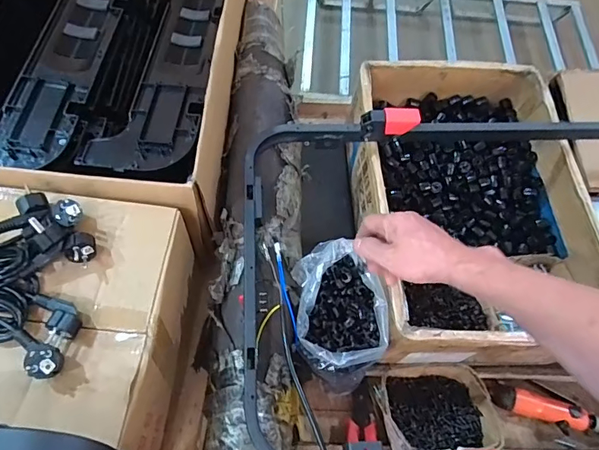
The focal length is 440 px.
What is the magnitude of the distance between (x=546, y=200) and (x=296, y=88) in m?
1.261

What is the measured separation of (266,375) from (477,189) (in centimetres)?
55.1

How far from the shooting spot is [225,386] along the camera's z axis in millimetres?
549

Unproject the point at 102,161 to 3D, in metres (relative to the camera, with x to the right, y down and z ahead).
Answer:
(-0.294, -0.095, 0.635)

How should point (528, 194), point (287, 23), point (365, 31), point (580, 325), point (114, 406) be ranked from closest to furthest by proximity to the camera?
point (580, 325) < point (114, 406) < point (528, 194) < point (287, 23) < point (365, 31)

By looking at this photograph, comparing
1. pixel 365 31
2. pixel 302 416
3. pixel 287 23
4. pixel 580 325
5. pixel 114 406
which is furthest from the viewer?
pixel 365 31

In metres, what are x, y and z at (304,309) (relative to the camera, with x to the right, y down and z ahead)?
(0.005, 0.118, 0.614)

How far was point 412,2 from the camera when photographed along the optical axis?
2312mm

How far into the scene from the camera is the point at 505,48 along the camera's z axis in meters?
2.206

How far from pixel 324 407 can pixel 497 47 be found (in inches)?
83.07

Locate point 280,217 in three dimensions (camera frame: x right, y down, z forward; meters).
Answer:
(-0.030, -0.011, 0.659)

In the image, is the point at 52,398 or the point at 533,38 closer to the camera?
the point at 52,398

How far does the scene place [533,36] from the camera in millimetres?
2255

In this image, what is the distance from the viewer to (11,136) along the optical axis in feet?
2.022

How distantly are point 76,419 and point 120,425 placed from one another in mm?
52

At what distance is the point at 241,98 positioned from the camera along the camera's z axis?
767 mm

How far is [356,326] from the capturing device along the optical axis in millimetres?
631

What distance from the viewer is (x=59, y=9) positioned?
0.733 metres

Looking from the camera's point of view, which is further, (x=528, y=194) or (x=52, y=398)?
(x=528, y=194)

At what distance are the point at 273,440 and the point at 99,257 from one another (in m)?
0.312

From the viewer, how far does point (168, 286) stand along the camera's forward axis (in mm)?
559

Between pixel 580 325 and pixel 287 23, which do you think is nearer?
pixel 580 325

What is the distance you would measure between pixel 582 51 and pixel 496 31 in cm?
41.3
